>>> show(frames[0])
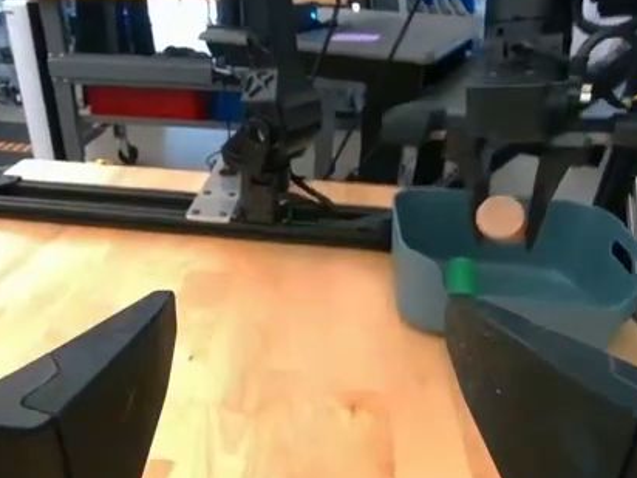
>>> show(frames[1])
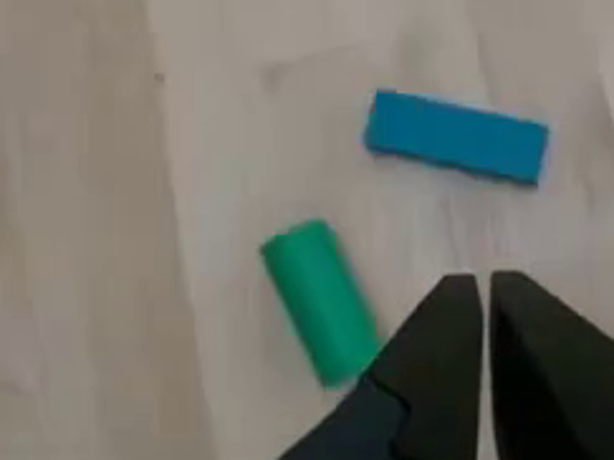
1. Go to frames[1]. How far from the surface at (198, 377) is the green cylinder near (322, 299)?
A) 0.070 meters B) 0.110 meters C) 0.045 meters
A
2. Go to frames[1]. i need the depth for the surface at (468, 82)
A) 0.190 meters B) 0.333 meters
B
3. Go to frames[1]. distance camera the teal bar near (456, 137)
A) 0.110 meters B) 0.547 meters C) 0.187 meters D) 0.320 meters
D
